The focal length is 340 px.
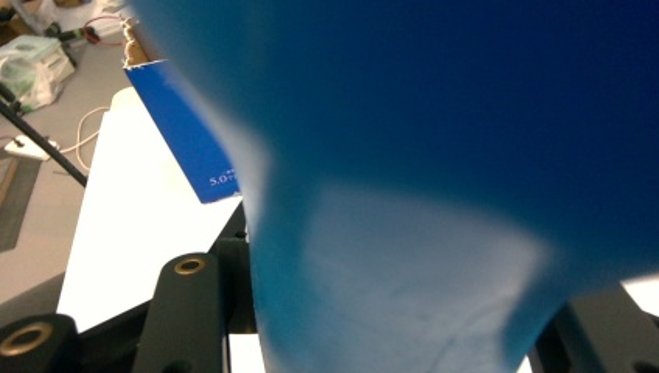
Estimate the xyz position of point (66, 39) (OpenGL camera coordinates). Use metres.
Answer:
(-1.660, 0.925, -2.117)

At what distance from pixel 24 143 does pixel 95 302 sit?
5.715ft

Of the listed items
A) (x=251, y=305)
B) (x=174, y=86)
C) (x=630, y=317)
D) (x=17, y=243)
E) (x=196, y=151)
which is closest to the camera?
(x=630, y=317)

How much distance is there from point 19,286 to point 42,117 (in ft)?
3.461

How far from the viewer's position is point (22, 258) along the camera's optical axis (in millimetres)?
1161

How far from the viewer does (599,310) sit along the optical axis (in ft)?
0.203

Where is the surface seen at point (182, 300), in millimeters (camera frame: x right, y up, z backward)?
(-28, -22, -64)

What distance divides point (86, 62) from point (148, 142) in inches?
85.86

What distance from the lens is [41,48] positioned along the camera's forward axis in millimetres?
1841

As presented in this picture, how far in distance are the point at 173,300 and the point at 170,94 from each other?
0.239 meters

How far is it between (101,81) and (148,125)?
1.859 m

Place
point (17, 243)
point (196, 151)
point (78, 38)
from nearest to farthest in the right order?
point (196, 151)
point (17, 243)
point (78, 38)

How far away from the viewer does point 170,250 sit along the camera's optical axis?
13.09 inches

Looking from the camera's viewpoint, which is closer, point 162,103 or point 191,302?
point 191,302

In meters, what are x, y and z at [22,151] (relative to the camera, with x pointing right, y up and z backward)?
(-1.372, 0.155, -1.502)

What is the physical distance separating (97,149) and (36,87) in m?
1.935

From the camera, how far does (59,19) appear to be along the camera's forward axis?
2.196 meters

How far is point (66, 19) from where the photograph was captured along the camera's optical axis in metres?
2.206

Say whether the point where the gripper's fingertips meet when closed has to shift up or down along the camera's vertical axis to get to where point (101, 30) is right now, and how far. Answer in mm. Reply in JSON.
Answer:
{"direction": "up", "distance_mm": 1005}

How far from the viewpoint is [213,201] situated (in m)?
0.366

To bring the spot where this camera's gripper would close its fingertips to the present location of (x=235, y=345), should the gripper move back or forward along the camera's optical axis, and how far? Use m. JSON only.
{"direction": "forward", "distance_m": 0.160}

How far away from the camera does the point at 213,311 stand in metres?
0.062

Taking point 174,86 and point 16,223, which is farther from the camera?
point 16,223

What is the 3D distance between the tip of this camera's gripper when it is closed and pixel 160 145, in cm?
40.2

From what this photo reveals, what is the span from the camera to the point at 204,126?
29.5 cm

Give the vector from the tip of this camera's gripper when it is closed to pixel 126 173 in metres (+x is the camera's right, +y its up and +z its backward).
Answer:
(-0.256, 0.022, -0.298)

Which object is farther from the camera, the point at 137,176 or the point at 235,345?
the point at 137,176
